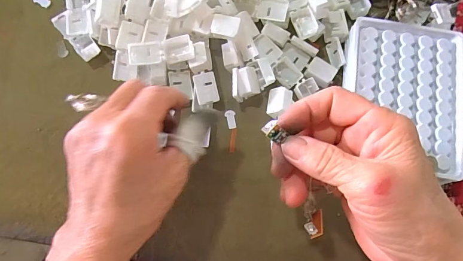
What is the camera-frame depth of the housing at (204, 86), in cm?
29.7
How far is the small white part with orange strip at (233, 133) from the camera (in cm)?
29.9
